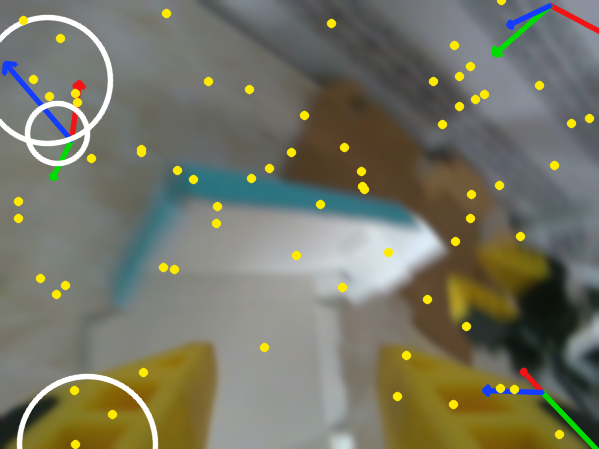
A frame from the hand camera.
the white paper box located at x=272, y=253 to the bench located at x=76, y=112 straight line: 0.192 m
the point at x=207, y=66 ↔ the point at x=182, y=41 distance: 0.032 m
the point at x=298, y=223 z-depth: 0.256 m
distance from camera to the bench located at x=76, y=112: 0.286 m
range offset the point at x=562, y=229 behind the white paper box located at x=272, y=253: 0.438 m
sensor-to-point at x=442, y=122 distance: 0.563 m
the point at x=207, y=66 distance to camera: 0.376 m
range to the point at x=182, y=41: 0.365 m
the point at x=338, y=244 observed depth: 0.326 m
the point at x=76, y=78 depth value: 0.293 m
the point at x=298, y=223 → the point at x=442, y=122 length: 0.413 m
